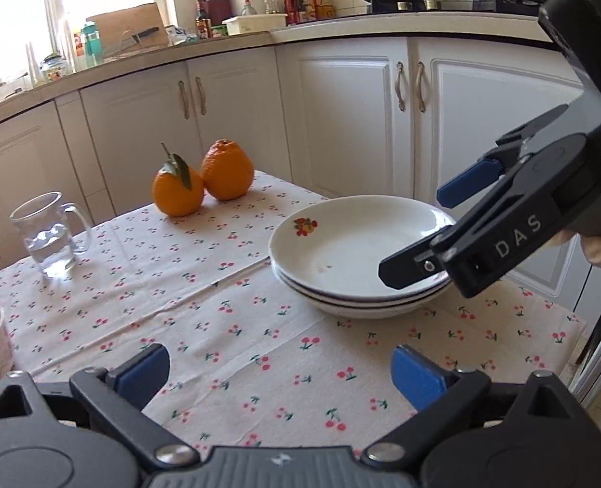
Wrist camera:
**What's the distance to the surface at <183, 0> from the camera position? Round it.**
Estimated at 138 centimeters.

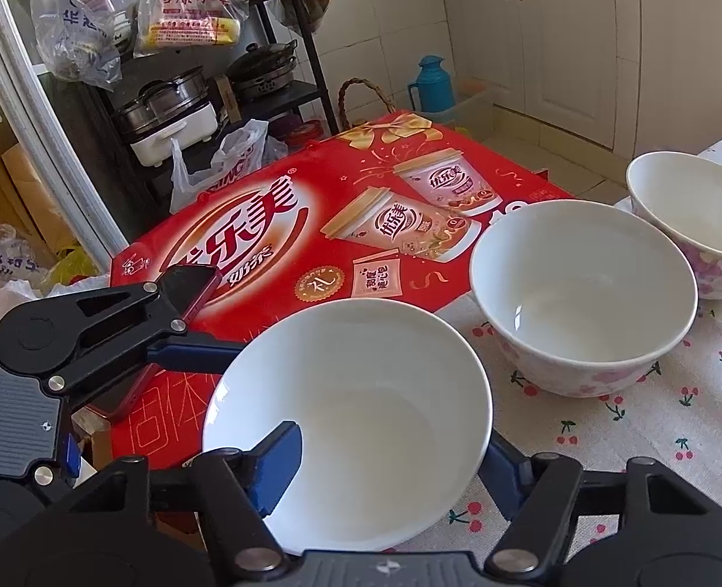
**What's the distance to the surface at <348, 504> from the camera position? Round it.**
Estimated at 14 centimeters.

